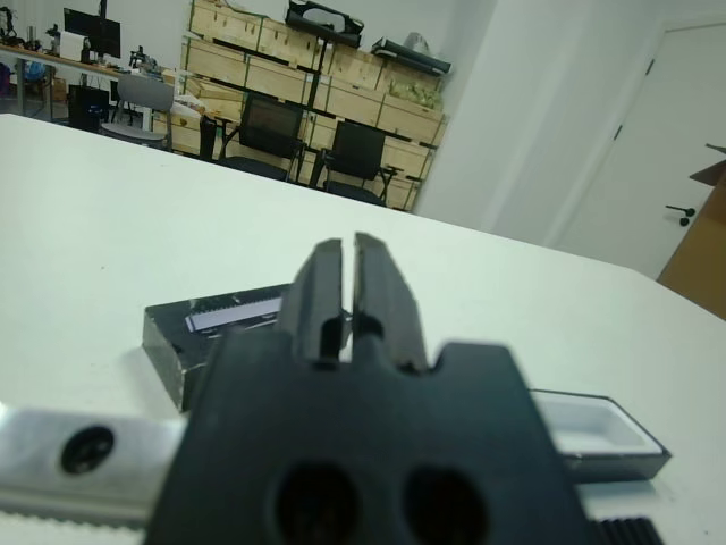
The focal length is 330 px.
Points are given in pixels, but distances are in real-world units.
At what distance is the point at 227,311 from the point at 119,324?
64 mm

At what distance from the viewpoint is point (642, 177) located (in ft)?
7.462

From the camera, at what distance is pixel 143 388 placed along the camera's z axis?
0.160 metres

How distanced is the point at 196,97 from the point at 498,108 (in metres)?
2.345

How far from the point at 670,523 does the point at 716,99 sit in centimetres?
294.2

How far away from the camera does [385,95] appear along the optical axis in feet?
8.845

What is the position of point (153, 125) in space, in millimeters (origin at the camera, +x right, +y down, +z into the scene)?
(-1350, -1061, 2380)

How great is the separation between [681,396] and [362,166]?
243.0cm

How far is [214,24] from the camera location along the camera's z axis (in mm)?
2568

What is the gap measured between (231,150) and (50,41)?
1780 millimetres

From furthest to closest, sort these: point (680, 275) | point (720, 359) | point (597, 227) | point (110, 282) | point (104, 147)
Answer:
point (597, 227) → point (680, 275) → point (104, 147) → point (720, 359) → point (110, 282)

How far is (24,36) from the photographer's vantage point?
8.520 feet

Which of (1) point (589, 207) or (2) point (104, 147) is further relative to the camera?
(1) point (589, 207)

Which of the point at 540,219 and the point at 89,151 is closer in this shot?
the point at 89,151

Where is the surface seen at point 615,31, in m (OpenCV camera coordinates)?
(1.943, -1.735, 2.309)

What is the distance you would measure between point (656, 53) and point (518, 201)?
134.9 cm

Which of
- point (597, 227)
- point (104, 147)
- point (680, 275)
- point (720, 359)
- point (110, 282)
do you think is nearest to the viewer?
point (110, 282)

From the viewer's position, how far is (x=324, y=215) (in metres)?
0.529

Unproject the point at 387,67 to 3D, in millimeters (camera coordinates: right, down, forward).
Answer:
(352, -1646, 2662)

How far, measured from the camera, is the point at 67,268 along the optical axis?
0.226 meters

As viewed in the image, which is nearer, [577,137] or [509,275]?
[509,275]

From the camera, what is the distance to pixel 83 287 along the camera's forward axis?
8.37 inches

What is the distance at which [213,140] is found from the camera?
2158 mm
